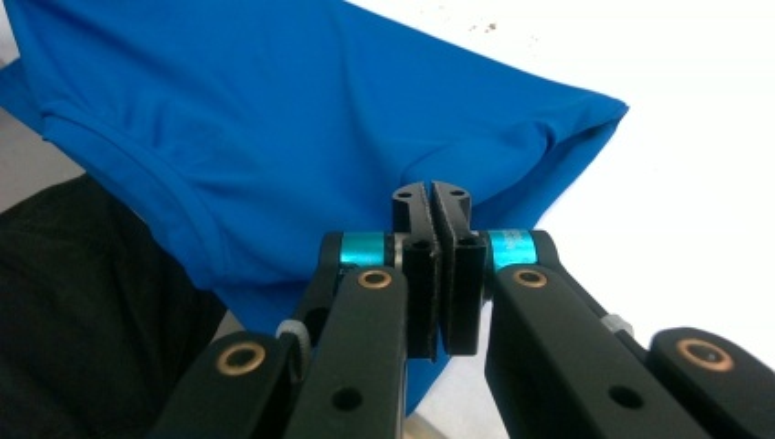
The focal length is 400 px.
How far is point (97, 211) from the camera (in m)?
0.361
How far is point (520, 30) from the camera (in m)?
0.287
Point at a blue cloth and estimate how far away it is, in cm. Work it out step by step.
Position in the image: (251, 114)
Endpoints: (81, 166), (585, 166)
Apparent span = 585 - 81 = 504 px
True span ~ 25.9 cm
Distance = focal length * true span / apparent span = 400 * 25.9 / 504 = 20.6 cm
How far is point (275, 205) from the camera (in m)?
0.186
